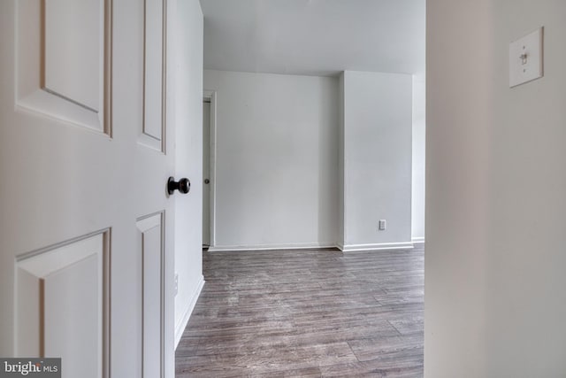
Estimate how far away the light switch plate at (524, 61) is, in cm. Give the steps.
Opposite edges: (543, 27), (509, 87)
Real size ~ 16.8 cm
Apparent size = sqrt((543 - 509)**2 + (87 - 27)**2) = 69 px
Focal length ~ 240 px
Distance = focal length * real size / apparent size = 240 * 16.8 / 69 = 58.4 cm
